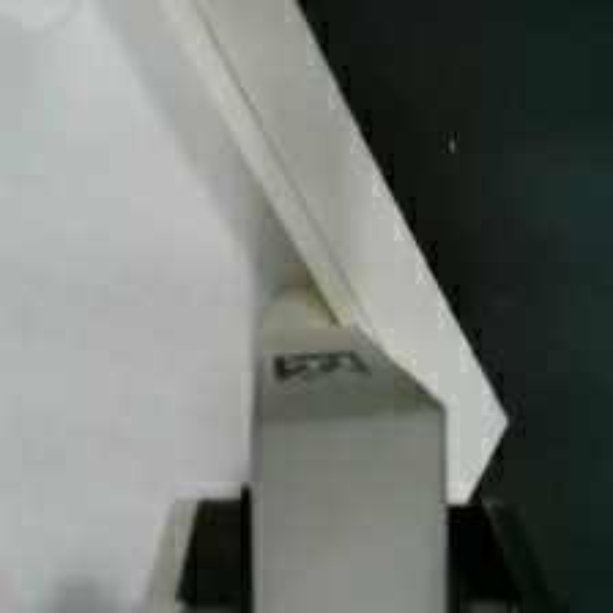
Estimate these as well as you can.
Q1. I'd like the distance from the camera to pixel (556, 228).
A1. 6.8 inches.

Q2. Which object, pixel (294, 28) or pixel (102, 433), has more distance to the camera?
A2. Pixel (102, 433) is further away.

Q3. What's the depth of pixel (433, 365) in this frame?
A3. The camera is 5.5 inches from pixel (433, 365).

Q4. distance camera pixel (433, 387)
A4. It's about 5.6 inches away.

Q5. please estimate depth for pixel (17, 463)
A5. Approximately 5.9 inches.

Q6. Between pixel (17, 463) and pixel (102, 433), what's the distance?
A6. ~1.1 inches

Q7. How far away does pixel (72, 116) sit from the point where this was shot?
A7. That's 5.4 inches.

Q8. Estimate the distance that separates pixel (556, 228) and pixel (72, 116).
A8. Around 7.0 inches.

